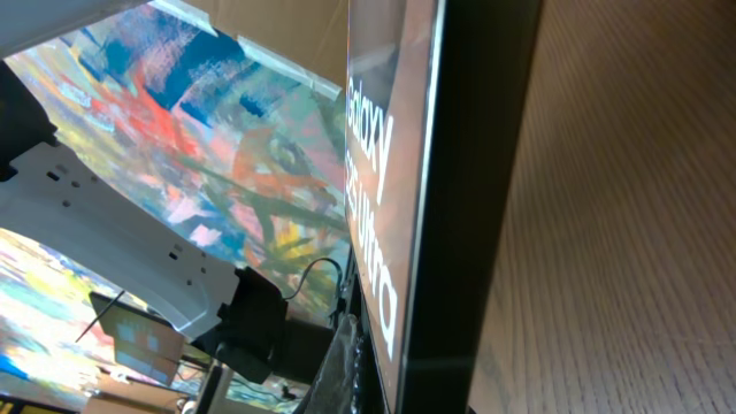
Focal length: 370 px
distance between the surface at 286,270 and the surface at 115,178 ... 65.9 centimeters
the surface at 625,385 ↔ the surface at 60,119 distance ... 136.3 centimeters
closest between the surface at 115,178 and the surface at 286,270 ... the surface at 115,178
